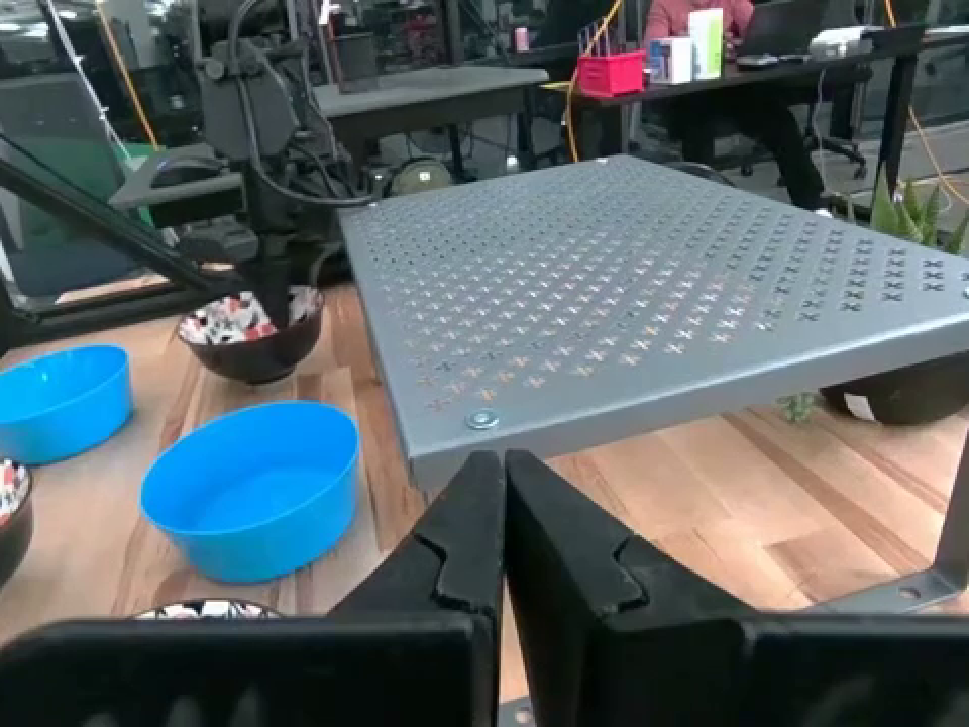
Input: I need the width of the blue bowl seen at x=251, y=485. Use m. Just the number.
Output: 0.118
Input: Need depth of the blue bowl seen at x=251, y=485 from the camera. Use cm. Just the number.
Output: 41.0
